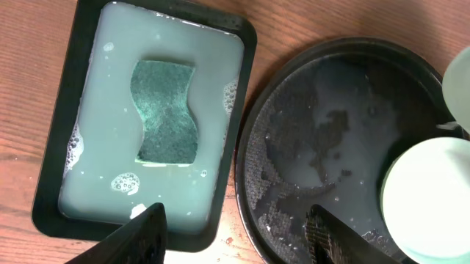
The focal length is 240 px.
The straight-line distance between the gripper tips and the green sponge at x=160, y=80 is 0.218 metres.
